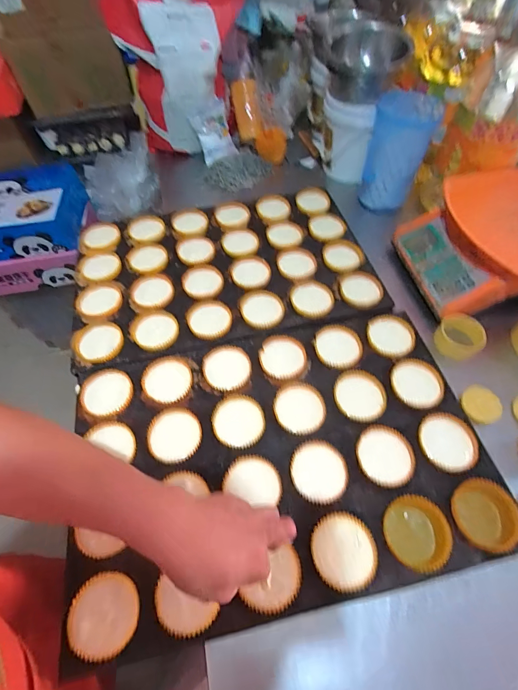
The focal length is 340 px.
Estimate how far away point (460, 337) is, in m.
0.572
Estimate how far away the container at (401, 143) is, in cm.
79.0
